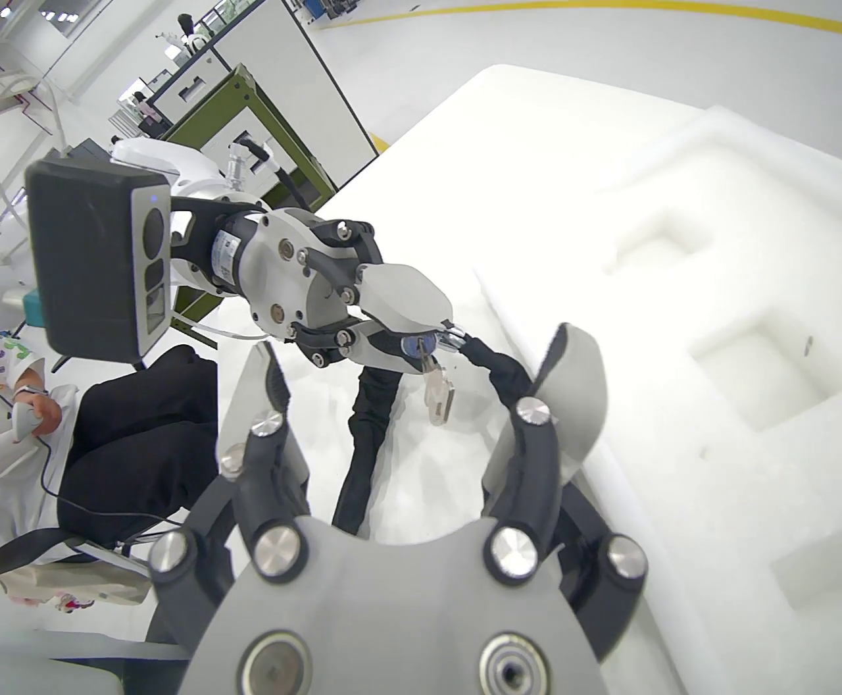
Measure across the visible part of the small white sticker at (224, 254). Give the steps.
Real size ≈ 2.7 cm
Opposite edges: (222, 278), (227, 233)
Size in the image = √((227 − 222)² + (278 − 233)²) = 45 px
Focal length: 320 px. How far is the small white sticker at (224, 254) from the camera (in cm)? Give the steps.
Depth = focal length × real size ÷ size in the image = 320 × 2.7 ÷ 45 = 19.2 cm
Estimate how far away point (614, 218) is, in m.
0.214
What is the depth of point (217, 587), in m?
0.066
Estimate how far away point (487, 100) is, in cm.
41.0
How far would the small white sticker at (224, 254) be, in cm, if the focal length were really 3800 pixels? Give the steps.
Depth = focal length × real size ÷ size in the image = 3800 × 2.7 ÷ 45 = 228.0 cm
